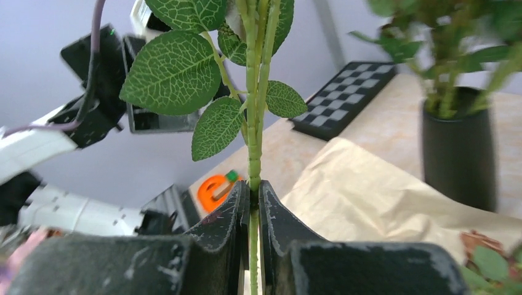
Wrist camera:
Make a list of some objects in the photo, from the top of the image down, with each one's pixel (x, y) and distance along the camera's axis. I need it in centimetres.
- black checkered board: [333, 107]; 73.6 cm
- black vase: [458, 155]; 33.1 cm
- orange tape dispenser: [215, 189]; 71.2 cm

